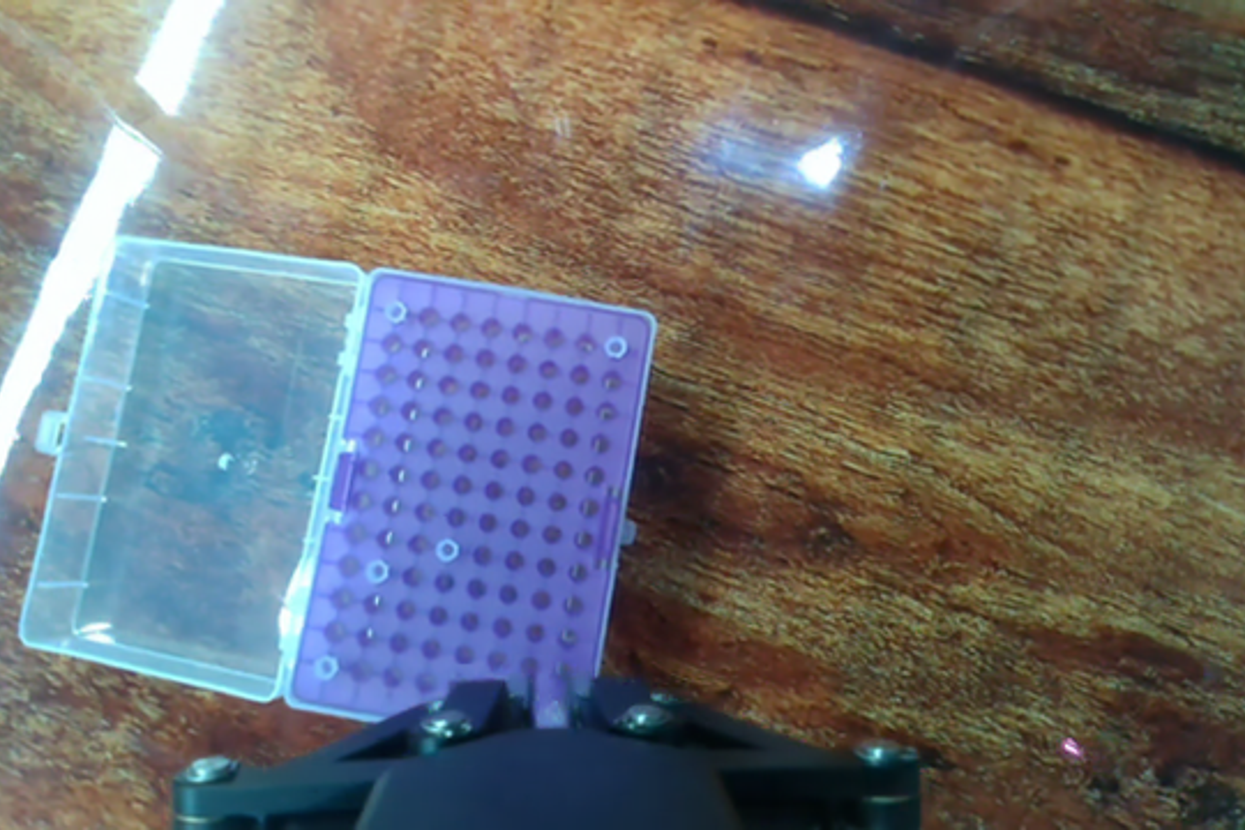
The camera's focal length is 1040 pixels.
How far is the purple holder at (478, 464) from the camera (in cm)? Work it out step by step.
Physical span ≈ 8.1 cm
Edges: (327, 485), (620, 533)
Span in the image = sqrt((620 - 327)^2 + (533 - 485)^2) = 297 px
Distance = focal length * physical span / span in the image = 1040 * 8.1 / 297 = 28.4 cm
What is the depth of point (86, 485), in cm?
32.7
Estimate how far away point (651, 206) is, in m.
0.34
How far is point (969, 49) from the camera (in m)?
0.34
